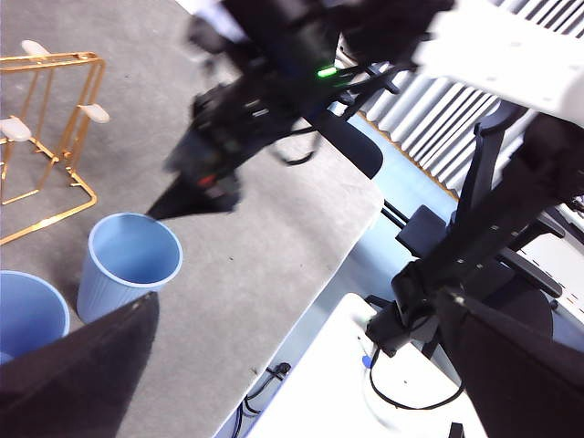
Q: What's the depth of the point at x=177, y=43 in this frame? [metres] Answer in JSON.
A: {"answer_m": 0.910}
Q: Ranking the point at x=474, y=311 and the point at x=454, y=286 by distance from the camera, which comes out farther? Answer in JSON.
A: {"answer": "point at x=454, y=286"}
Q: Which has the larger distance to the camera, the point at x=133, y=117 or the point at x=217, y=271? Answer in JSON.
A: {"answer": "point at x=133, y=117"}
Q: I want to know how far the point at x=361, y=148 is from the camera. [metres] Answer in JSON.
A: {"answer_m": 2.166}
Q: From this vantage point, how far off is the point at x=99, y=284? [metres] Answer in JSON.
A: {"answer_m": 0.363}
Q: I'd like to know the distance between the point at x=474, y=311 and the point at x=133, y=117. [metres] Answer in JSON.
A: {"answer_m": 0.668}
